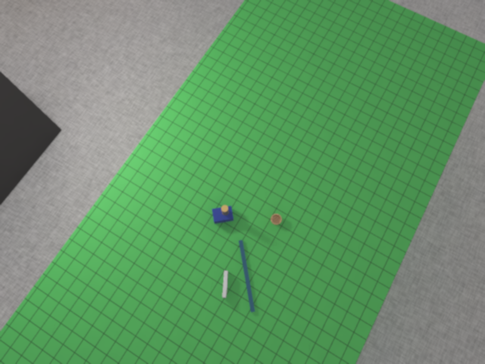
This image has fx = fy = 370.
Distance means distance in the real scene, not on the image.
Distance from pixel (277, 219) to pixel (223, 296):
29 cm
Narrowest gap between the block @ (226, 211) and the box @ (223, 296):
15 cm
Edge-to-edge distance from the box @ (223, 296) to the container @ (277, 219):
20 cm
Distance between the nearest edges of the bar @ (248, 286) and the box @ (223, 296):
5 cm
